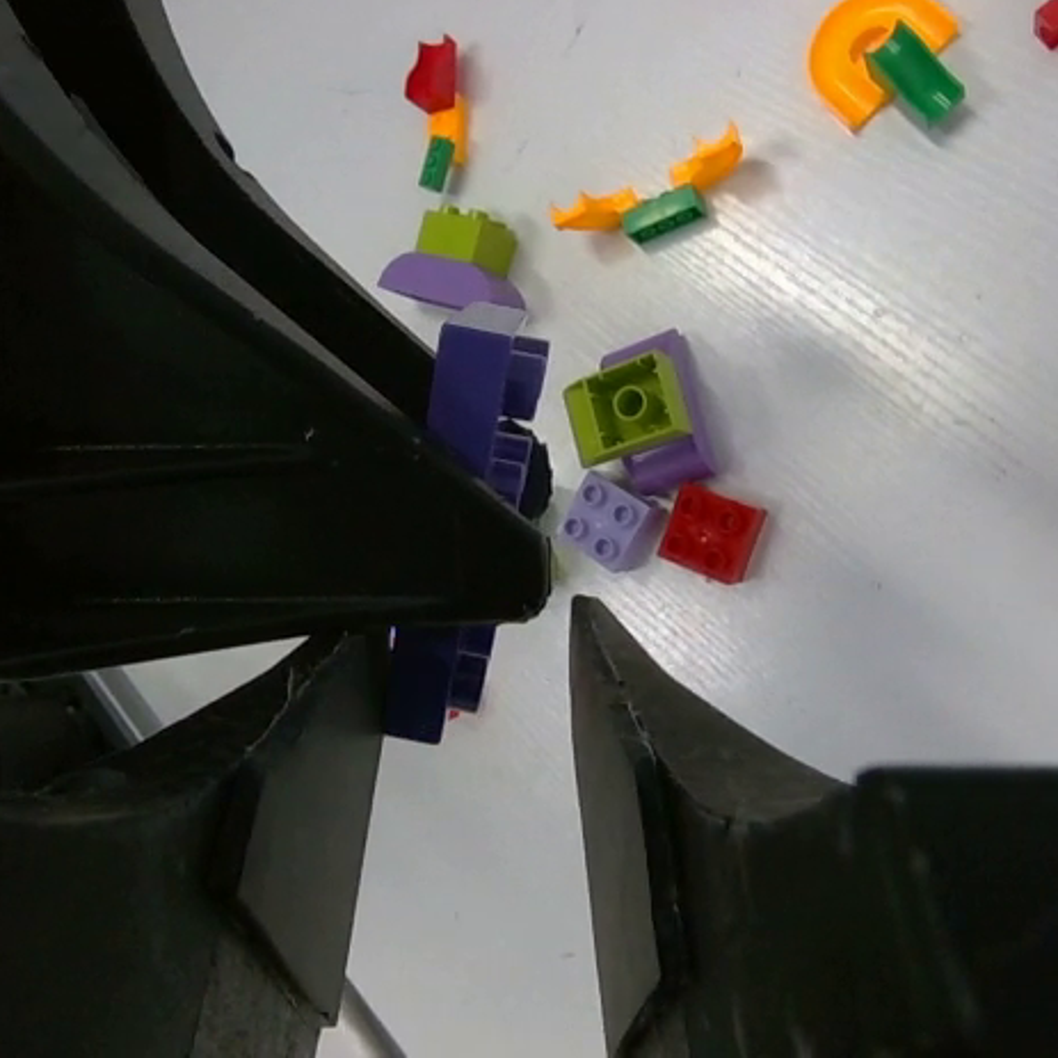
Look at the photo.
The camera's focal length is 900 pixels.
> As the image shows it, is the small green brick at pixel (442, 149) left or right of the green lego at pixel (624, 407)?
left
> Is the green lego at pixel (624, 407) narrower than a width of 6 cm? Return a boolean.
true
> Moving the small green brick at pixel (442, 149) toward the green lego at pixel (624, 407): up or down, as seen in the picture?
down
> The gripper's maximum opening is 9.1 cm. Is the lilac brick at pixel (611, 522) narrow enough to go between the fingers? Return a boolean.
true
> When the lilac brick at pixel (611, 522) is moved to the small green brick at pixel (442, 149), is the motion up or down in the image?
up
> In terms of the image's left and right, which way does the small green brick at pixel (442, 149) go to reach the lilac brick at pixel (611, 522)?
right
